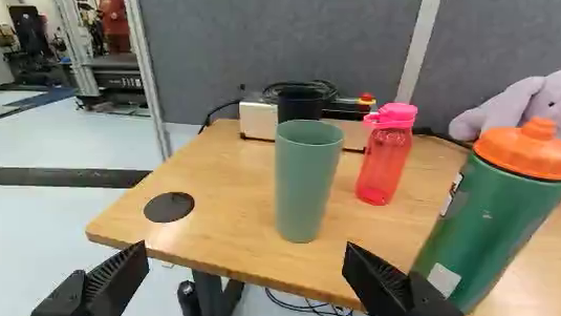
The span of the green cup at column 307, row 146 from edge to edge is 0.072 meters.
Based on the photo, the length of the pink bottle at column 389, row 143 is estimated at 0.173 meters.
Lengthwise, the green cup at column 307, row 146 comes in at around 0.179 meters.
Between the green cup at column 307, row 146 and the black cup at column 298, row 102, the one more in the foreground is the green cup.
